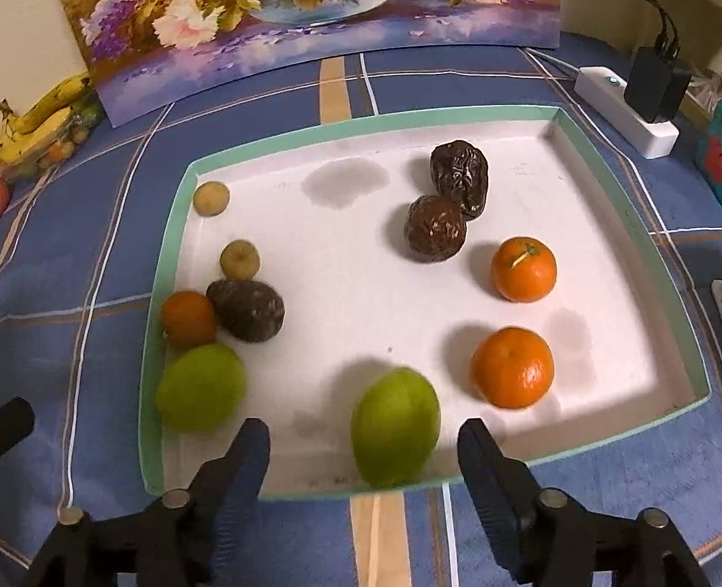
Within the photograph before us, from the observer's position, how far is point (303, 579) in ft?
0.447

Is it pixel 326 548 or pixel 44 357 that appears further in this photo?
pixel 44 357

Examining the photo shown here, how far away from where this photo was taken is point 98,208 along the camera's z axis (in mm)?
296

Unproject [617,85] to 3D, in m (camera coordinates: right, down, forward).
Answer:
(0.250, -0.213, 0.263)

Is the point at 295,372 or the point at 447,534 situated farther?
the point at 295,372

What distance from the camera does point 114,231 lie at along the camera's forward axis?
10.77 inches

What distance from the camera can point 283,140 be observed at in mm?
252

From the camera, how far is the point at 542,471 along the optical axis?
149 mm

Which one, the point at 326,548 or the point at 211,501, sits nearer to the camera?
the point at 211,501

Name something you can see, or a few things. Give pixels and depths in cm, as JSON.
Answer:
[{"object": "dark brown fruit", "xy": [247, 310], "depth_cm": 17.9}, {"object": "green fruit", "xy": [395, 426], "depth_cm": 13.7}]

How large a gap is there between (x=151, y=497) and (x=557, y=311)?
0.821ft

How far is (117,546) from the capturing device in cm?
5.3

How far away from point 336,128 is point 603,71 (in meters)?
0.292

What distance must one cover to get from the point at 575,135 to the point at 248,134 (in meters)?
0.266

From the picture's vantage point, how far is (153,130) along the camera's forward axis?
35.0 cm

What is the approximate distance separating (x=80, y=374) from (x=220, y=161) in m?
0.187

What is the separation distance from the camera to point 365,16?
0.336 m

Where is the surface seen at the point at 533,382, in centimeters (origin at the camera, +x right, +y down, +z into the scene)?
(7.3, 3.6, 14.2)
